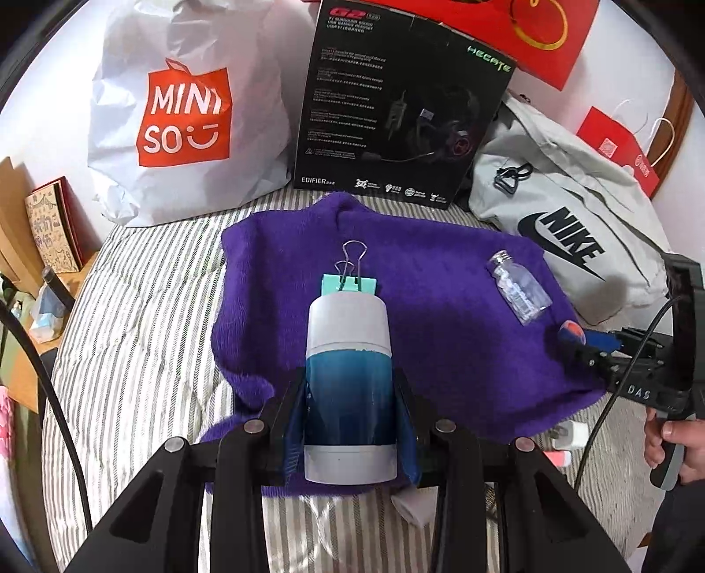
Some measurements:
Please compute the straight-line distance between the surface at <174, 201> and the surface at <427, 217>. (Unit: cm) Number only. 28.7
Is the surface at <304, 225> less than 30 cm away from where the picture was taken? Yes
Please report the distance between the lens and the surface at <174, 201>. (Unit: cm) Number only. 20.5
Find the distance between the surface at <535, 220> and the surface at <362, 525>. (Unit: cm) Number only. 35.7
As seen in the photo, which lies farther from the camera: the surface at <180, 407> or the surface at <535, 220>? surface at <535, 220>
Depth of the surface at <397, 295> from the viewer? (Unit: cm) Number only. 22.6
